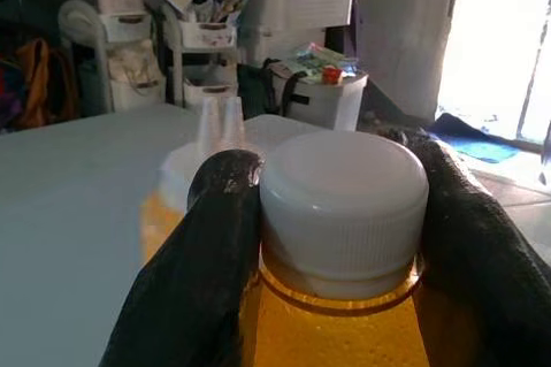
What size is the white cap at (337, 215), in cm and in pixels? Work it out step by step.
Physical span ≈ 2.5 cm
Opposite edges: (263, 215), (423, 215)
Apparent span = 423 − 263 = 160 px
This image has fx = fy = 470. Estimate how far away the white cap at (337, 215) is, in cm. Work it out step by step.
Depth = focal length × physical span ÷ apparent span = 470 × 2.5 ÷ 160 = 7.3 cm
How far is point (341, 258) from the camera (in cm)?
7.0
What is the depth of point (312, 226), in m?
0.07
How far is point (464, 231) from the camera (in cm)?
6.8
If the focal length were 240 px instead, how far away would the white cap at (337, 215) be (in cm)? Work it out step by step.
Depth = focal length × physical span ÷ apparent span = 240 × 2.5 ÷ 160 = 3.8 cm
